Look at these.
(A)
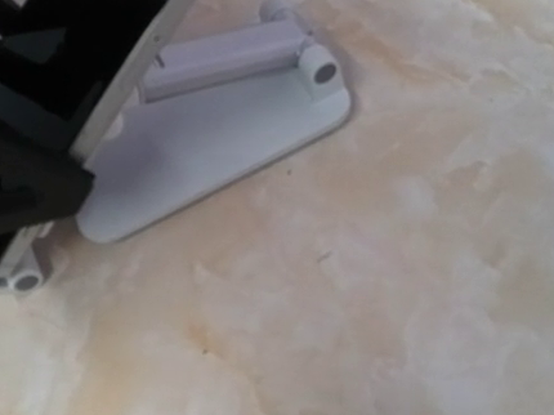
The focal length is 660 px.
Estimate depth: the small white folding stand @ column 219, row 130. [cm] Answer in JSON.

{"value_cm": 25.1}

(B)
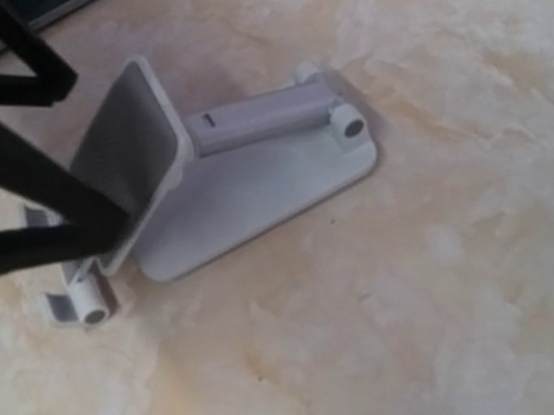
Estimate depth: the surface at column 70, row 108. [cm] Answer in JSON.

{"value_cm": 34.4}

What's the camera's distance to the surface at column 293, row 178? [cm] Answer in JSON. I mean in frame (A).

{"value_cm": 23.4}

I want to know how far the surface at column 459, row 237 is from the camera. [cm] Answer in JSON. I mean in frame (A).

{"value_cm": 21.1}

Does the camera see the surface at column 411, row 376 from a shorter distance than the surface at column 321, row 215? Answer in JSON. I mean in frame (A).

{"value": true}

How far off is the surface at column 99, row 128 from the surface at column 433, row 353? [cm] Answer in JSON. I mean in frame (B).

{"value_cm": 15.7}

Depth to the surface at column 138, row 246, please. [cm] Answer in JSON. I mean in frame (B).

{"value_cm": 27.8}

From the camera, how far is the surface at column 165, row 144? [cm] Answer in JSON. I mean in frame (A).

{"value_cm": 25.2}

